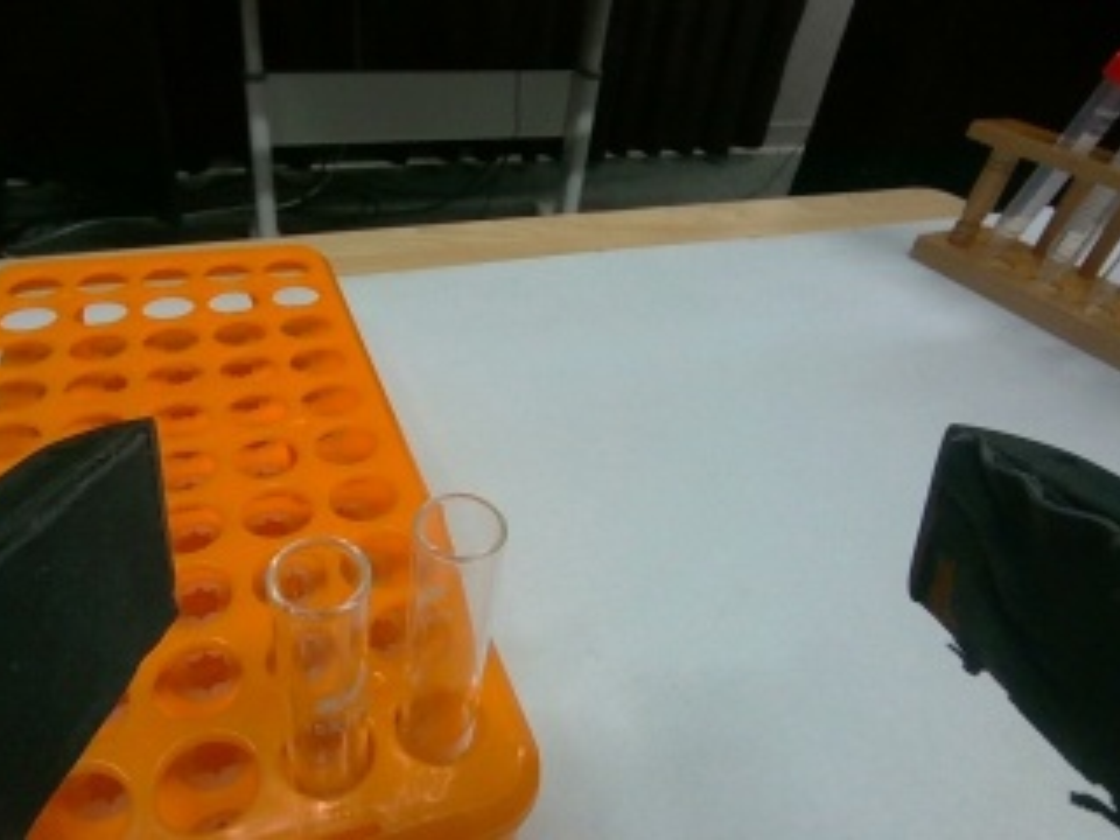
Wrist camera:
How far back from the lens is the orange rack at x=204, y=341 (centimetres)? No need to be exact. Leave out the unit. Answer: 25
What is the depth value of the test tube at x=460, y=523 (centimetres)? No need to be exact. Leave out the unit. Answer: 13
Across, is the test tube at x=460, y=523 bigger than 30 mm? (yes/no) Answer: No
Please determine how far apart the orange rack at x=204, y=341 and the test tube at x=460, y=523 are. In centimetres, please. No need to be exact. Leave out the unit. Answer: 16
